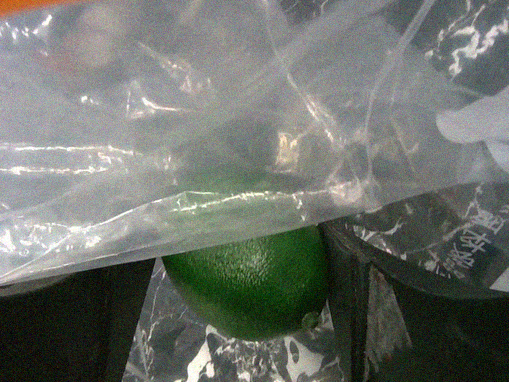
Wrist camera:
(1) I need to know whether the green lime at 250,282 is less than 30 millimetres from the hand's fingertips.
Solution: no
